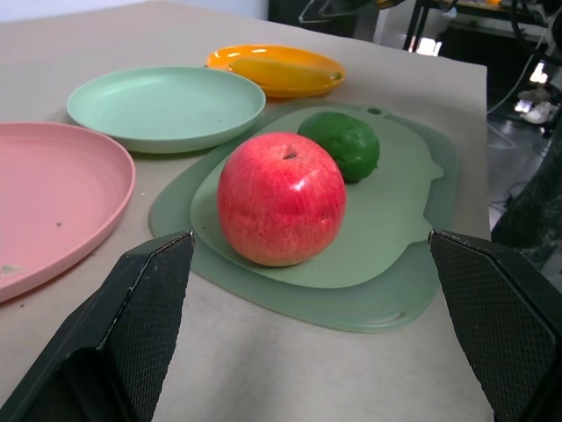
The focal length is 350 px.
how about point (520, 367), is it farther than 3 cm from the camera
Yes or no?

yes

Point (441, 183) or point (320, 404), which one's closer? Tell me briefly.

Should be point (320, 404).

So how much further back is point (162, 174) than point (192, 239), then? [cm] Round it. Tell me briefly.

Estimated 18 cm.

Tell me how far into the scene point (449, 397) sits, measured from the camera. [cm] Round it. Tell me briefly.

Around 16 cm.

